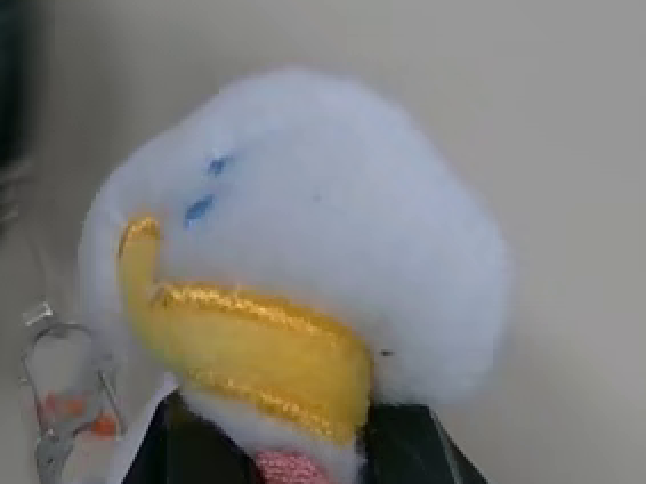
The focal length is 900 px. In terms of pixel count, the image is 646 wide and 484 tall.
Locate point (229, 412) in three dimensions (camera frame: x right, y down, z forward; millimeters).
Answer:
(-8, 14, 71)

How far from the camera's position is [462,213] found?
0.080m

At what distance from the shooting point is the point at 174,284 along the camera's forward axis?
76mm

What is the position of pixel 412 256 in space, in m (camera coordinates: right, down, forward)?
(0.007, 0.001, 0.076)

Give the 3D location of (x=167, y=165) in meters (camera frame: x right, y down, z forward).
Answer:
(-0.015, -0.007, 0.084)

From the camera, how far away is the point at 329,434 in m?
0.071

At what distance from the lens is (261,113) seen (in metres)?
0.084

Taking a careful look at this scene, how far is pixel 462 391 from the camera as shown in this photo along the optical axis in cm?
7.9

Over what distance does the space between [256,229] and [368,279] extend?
1.0 cm

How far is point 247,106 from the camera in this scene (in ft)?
0.280

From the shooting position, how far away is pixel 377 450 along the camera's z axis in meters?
0.072

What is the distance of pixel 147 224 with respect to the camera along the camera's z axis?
0.264 feet

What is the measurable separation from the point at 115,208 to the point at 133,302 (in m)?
0.014

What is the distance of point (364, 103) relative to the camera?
0.285ft
